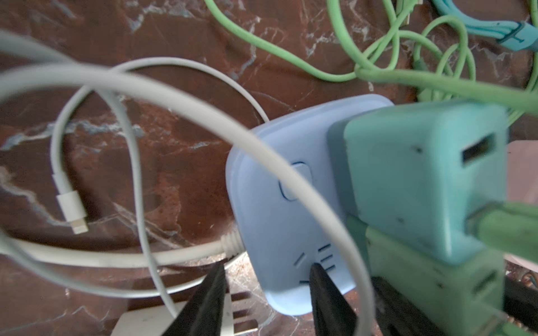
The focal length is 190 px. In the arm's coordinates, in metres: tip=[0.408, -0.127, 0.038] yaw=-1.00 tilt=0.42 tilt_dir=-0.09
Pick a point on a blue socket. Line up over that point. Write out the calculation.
Blue socket: pixel (270, 227)
Going straight down, the gripper lands at: (265, 276)
Gap right in the image ≈ 0.000 m
Gap up in the image ≈ 0.026 m
Image right, in the arm's axes = (cos(yaw), sin(yaw)) = (cos(-1.00), sin(-1.00)) = (0.540, -0.841)
Image up, in the arm's axes = (-sin(yaw), cos(yaw)) = (0.841, 0.540)
Move = gap right × image right + gap up × image up = 0.000 × (0.540, -0.841) + 0.026 × (0.841, 0.540) = (0.022, 0.014) m
New position = tip + move = (0.408, -0.127) + (0.022, 0.014) = (0.430, -0.113) m
Length of the move = √(0.022² + 0.014²) = 0.026 m
Already lined up (within 0.02 m)? 0.026 ≥ 0.02, so no
